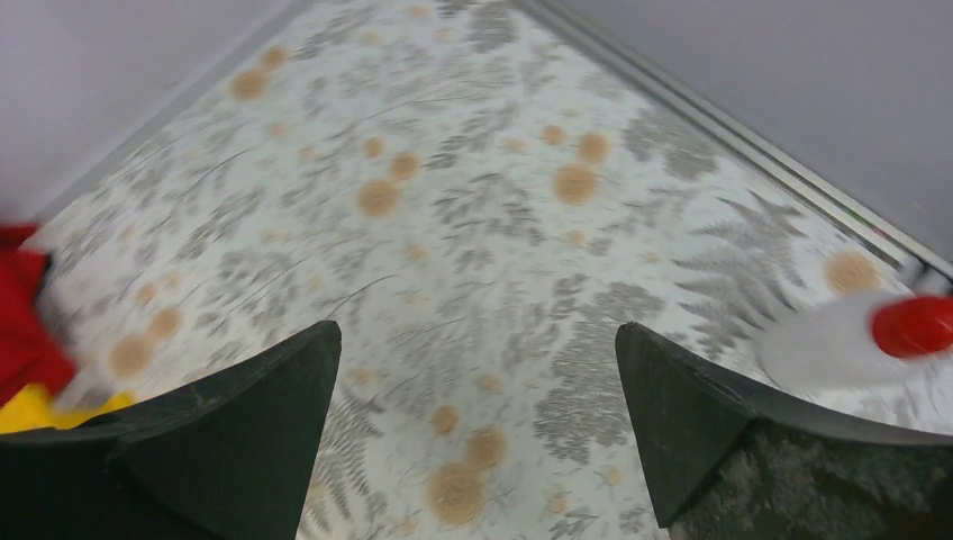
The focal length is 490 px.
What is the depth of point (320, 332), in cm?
13.4
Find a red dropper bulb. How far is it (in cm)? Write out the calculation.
Location: (911, 325)
Endpoints: (911, 298), (911, 360)
Size in pixels = 360 - 298 = 62 px
Physical size: about 3.4 cm
Depth = focal length * physical size / size in pixels = 490 * 3.4 / 62 = 26.9 cm
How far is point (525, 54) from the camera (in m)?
0.487
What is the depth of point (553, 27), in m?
0.496
